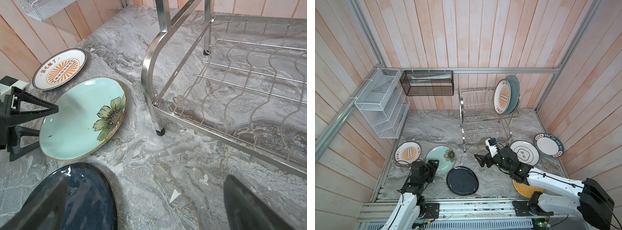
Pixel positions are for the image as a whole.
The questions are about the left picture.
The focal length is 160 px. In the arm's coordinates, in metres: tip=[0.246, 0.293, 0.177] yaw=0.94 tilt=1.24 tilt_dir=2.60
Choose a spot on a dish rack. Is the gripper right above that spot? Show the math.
Dish rack: at (146, 77)
Spot straight below the gripper: (176, 224)
Error right in the picture: about -0.005 m
Error up in the picture: about 0.132 m
Picture right, in the arm's axes = (cos(yaw), sin(yaw)) = (cos(0.94), sin(0.94)) = (0.590, 0.808)
Picture up, in the arm's axes = (-sin(yaw), cos(yaw)) = (-0.808, 0.590)
Move = error right * picture right + error up * picture up = -0.005 * (0.590, 0.808) + 0.132 * (-0.808, 0.590) = (-0.110, 0.074) m
Goal = tip + move = (0.246, 0.293) + (-0.110, 0.074) = (0.136, 0.367) m
Length of the move = sqrt((-0.110)^2 + 0.074^2) = 0.133 m
Lined up (within 0.02 m)? 0.133 >= 0.02, so no
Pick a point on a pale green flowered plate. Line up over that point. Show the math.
Pale green flowered plate: at (80, 121)
Spot straight below the gripper: (176, 224)
Error right in the picture: about -0.186 m
Error up in the picture: about 0.179 m
Picture right, in the arm's axes = (cos(yaw), sin(yaw)) = (cos(0.94), sin(0.94)) = (0.590, 0.808)
Picture up, in the arm's axes = (-sin(yaw), cos(yaw)) = (-0.808, 0.590)
Move = error right * picture right + error up * picture up = -0.186 * (0.590, 0.808) + 0.179 * (-0.808, 0.590) = (-0.254, -0.045) m
Goal = tip + move = (0.246, 0.293) + (-0.254, -0.045) = (-0.008, 0.248) m
Length of the move = sqrt((-0.254)^2 + (-0.045)^2) = 0.258 m
Lined up before the move (within 0.02 m)? 0.258 >= 0.02, so no
